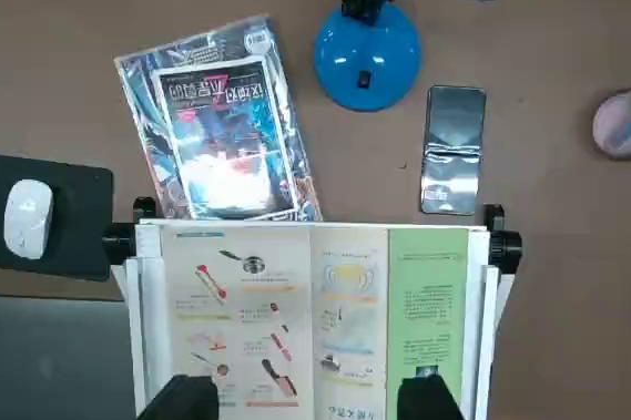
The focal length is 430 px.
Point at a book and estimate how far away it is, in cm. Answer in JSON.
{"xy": [306, 319], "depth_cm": 48.3}
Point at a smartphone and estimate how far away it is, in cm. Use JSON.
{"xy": [455, 108], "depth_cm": 56.6}
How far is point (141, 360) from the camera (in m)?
0.503
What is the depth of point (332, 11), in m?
0.557
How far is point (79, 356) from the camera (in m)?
0.631
